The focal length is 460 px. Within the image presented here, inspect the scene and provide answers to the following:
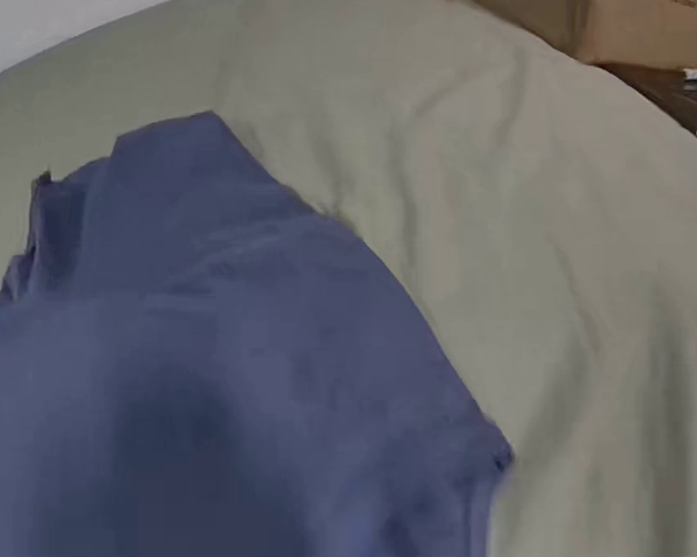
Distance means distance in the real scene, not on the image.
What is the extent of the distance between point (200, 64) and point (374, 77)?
7.93 inches

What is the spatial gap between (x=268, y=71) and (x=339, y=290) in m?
0.30

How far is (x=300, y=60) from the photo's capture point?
0.45m

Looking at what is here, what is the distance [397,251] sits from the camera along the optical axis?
251 millimetres

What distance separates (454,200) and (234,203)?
0.13m

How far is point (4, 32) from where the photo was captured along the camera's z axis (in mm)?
683

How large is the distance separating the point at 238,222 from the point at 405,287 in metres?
0.10

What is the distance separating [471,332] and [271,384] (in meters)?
0.10

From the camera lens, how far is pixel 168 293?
0.763ft

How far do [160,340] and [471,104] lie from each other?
0.987ft

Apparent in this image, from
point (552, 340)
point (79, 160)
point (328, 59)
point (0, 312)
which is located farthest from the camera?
point (328, 59)

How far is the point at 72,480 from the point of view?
170 mm

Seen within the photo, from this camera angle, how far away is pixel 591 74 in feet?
1.43

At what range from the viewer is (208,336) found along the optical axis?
213 mm

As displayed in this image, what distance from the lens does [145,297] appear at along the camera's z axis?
0.762ft

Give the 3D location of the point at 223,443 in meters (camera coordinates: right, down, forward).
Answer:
(-0.052, 0.070, 0.181)

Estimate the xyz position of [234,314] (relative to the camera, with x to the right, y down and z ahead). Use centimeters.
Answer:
(-5.5, 1.7, 22.0)

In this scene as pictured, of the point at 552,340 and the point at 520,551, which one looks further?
the point at 552,340

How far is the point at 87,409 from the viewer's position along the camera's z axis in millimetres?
193

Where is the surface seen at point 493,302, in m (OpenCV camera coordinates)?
(0.073, 0.009, 0.227)

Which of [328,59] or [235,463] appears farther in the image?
[328,59]

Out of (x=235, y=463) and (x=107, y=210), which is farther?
(x=107, y=210)

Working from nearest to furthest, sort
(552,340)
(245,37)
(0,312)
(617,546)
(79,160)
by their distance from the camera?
(617,546) < (552,340) < (0,312) < (79,160) < (245,37)
